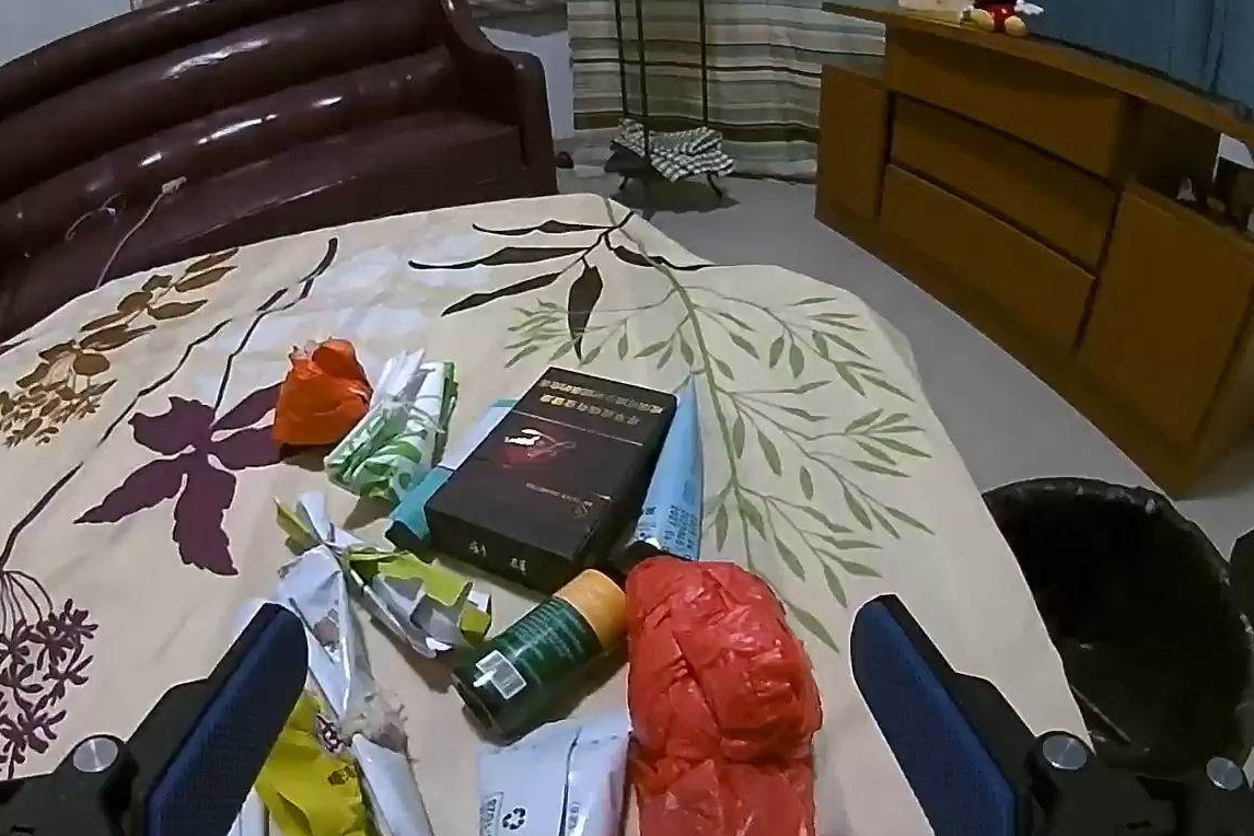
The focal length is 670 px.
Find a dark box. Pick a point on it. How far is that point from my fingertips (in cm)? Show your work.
Where the fingertips would meet: pixel (574, 600), depth: about 13.1 cm
Dark box: pixel (544, 497), depth: about 21.2 cm
Forward = object depth - fingertip depth = 21.2 - 13.1 = 8.1 cm
Right of the fingertips: about -1.0 cm
Down from the fingertips: about -1.2 cm
Total distance = sqrt(forward^2 + right^2 + down^2) = sqrt(8.1^2 + (-1.0)^2 + (-1.2)^2) = 8.2 cm
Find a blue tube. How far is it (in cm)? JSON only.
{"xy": [665, 526], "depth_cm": 21.3}
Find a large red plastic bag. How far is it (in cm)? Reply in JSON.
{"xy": [720, 684], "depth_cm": 13.4}
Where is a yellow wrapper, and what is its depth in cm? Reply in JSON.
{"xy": [306, 782], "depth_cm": 14.3}
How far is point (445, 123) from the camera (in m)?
1.870
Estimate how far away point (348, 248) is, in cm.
49.1
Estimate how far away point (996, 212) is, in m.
1.191
